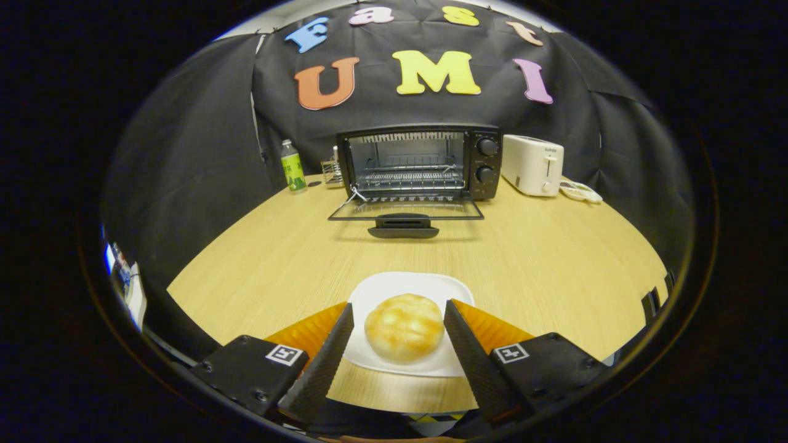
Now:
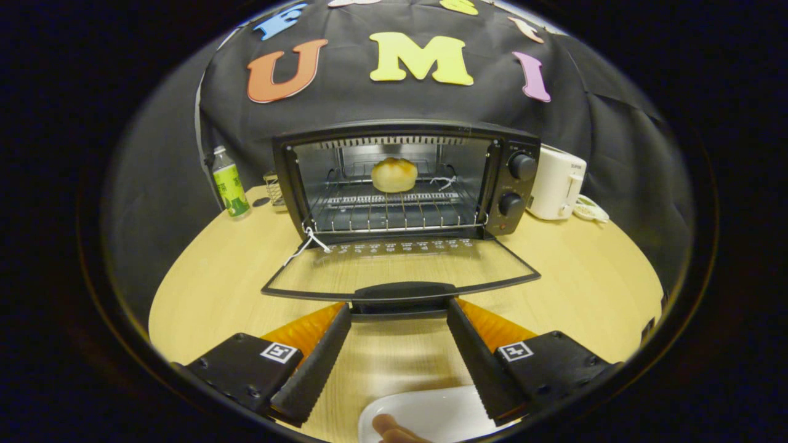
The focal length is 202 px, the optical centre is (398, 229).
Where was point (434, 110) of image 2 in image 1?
[449, 116]
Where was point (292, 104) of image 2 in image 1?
[337, 111]
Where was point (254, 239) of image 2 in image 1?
[311, 202]
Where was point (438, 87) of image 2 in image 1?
[452, 97]
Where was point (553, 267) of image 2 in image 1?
[526, 222]
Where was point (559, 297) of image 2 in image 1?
[526, 239]
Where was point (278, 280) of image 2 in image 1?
[328, 219]
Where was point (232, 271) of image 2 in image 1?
[292, 218]
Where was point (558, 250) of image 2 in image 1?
[535, 213]
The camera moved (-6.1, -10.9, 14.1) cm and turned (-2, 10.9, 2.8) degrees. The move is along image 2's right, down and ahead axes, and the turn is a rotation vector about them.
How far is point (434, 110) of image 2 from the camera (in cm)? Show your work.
In image 1: (449, 116)
Lens distortion: too large to triangulate
Depth by eye: about 50.7 cm
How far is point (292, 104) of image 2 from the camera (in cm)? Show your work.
In image 1: (337, 111)
Lens distortion: too large to triangulate
Depth by eye: about 44.2 cm
